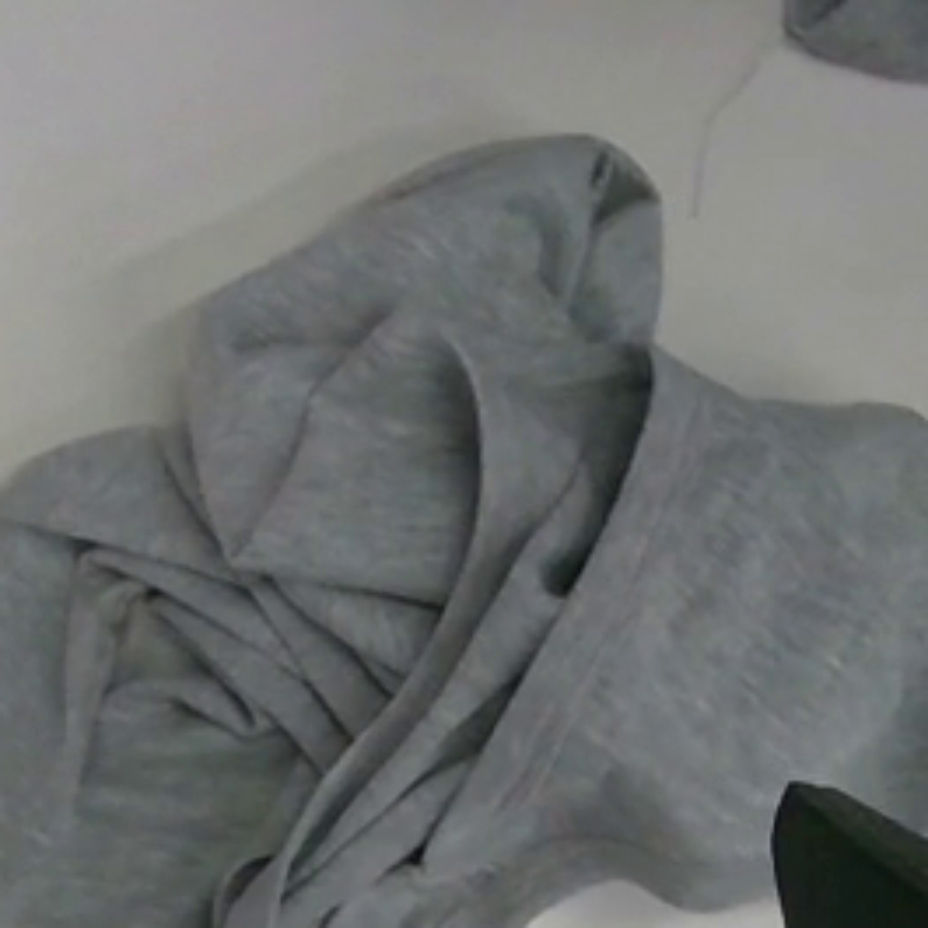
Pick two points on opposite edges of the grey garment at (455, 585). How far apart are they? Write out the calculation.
True size ≈ 18.5 cm
Edge pixels: (365, 204), (534, 916)
Size in the image = √((534 − 365)² + (916 − 204)²) = 732 px
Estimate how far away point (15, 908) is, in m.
0.350
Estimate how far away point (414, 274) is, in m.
0.343
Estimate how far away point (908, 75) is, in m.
0.418
